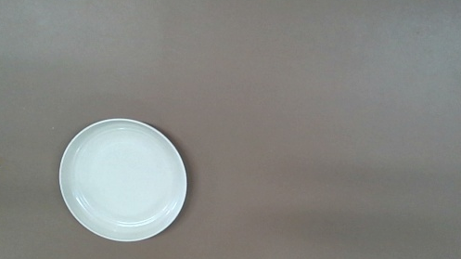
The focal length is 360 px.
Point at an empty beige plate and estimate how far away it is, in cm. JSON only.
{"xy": [124, 180], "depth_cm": 57.8}
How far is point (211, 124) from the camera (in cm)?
56.1
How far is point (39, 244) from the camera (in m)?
0.61
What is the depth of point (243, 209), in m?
0.59
